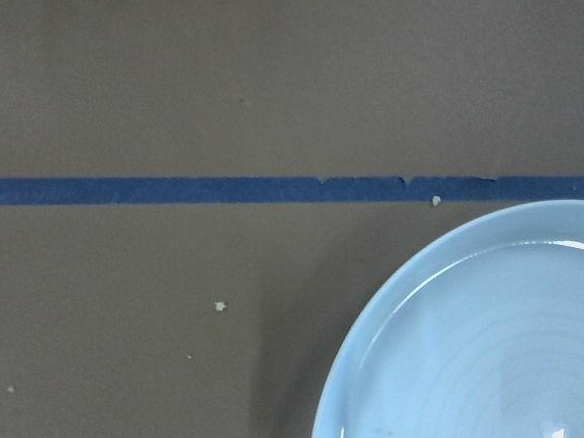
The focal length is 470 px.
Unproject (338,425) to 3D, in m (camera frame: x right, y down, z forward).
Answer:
(0.016, 0.073, 0.165)

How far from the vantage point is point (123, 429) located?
16.5cm

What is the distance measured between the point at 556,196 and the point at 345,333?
0.099 meters

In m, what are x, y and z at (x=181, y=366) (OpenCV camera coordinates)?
(-0.039, 0.052, 0.168)

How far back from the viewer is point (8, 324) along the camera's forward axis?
16.5cm

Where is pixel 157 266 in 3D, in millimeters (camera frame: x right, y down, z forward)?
(-48, 17, 170)

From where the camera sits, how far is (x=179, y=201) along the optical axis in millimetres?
173

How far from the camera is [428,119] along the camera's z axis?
0.182 metres

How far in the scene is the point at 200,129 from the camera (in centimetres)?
17.5

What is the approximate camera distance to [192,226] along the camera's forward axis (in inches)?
6.78

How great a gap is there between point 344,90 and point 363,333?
9.0 centimetres

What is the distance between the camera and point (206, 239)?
17.2cm

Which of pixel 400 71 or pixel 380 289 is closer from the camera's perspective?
pixel 380 289

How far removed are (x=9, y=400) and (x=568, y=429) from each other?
20.2cm

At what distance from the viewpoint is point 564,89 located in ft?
0.615

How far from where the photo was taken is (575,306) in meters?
0.178

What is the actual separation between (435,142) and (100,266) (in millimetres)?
132

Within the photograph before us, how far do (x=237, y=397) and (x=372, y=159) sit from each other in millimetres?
100

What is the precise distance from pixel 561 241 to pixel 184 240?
0.461 ft
